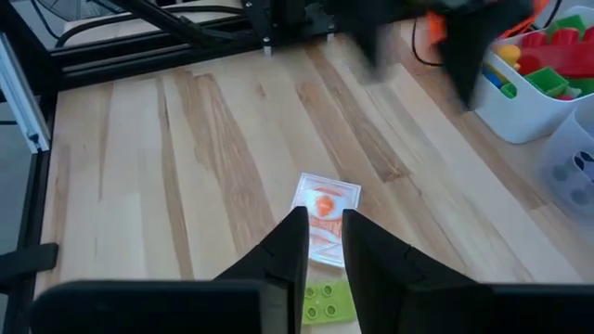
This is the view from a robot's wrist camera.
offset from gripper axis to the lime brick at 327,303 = Right: 1.4 cm and down: 14.4 cm.
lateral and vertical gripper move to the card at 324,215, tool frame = Right: 1.6 cm and down: 9.6 cm.
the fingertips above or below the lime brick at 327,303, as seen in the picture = Above.
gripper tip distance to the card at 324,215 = 19.7 cm.
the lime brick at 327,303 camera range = 25.8 cm.
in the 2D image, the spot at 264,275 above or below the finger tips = Below.
